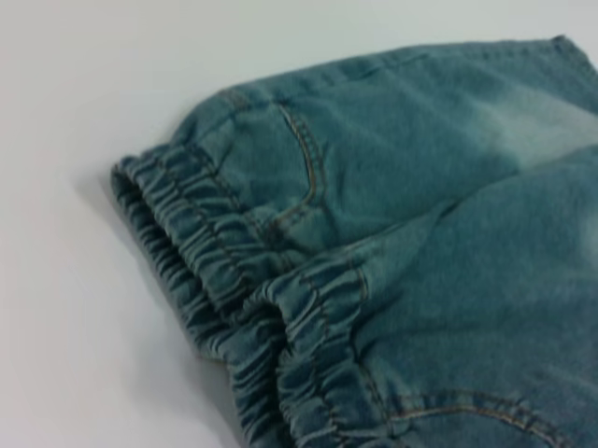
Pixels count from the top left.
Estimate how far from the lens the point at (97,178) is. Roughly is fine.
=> 264 millimetres.
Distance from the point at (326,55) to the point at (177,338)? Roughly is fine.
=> 236 millimetres.
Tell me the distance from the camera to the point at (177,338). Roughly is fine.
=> 230 millimetres.
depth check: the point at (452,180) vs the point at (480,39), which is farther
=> The point at (480,39).
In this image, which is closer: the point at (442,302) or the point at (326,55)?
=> The point at (442,302).
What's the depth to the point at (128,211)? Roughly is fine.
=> 251 millimetres.
